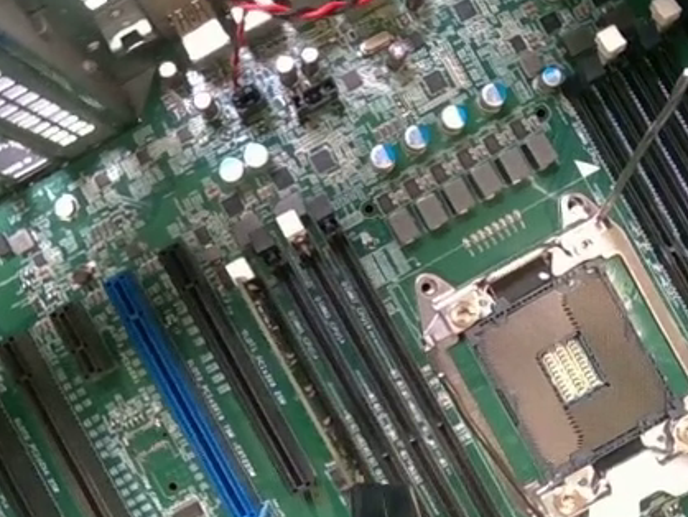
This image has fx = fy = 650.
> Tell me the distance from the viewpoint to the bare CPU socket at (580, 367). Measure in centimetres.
21.6
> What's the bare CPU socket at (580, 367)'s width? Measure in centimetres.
4.9
